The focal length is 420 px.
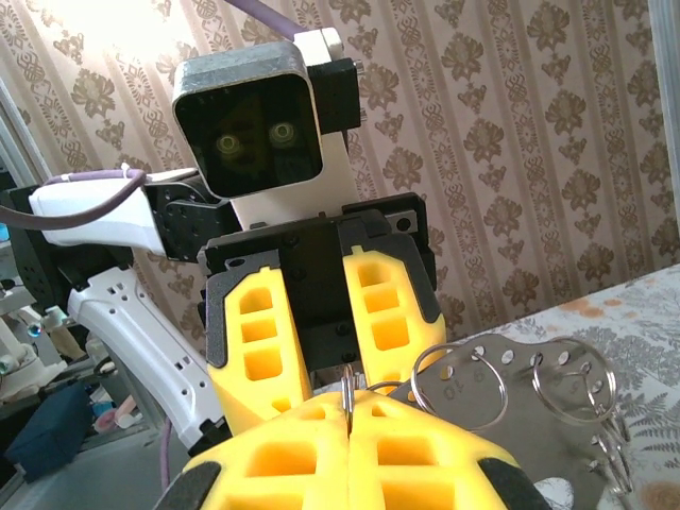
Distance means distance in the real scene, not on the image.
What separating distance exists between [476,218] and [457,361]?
2.112 ft

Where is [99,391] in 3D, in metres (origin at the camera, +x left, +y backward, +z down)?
(0.564, -0.951, 0.317)

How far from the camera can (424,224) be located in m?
0.182

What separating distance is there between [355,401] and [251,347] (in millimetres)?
51

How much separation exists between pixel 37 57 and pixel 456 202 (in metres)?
0.696

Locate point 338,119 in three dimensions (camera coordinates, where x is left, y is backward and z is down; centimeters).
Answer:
(0.2, -13.9, -4.5)

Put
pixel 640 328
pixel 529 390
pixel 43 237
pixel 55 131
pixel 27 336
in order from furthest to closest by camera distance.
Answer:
pixel 27 336 → pixel 55 131 → pixel 640 328 → pixel 43 237 → pixel 529 390

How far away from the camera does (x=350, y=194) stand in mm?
180

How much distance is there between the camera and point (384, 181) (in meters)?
0.692

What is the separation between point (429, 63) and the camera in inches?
25.68

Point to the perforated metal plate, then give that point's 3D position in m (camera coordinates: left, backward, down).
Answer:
(515, 425), at (-0.045, -0.108, 0.045)

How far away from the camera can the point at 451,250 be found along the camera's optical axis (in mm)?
727

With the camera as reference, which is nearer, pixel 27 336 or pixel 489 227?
pixel 489 227

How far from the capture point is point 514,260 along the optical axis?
2.419 ft

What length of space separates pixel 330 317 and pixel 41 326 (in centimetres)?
126.3

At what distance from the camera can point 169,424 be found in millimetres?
414

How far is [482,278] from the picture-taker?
742 millimetres

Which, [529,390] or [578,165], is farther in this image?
[578,165]
